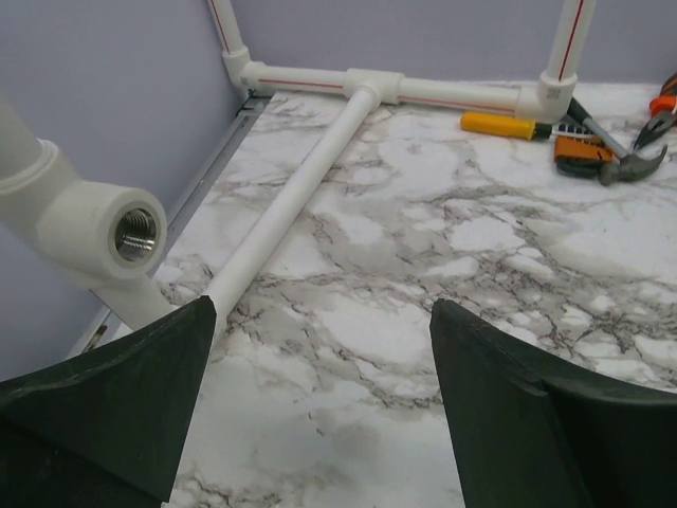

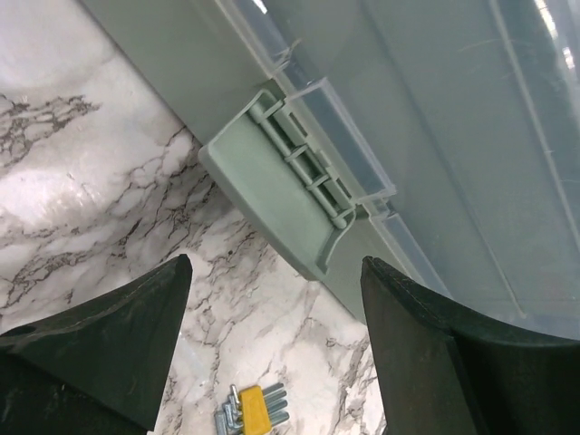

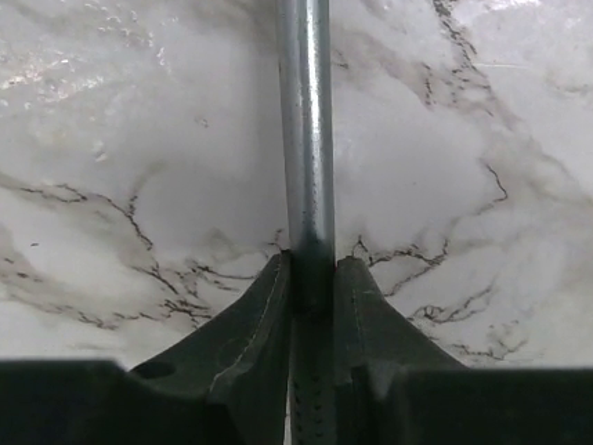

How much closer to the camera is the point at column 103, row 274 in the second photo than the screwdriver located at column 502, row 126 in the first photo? 0.21 m
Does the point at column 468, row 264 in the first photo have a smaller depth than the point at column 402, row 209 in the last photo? no
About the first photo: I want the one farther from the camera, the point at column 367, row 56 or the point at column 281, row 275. the point at column 367, row 56
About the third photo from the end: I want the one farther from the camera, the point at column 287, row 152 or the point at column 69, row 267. the point at column 287, row 152
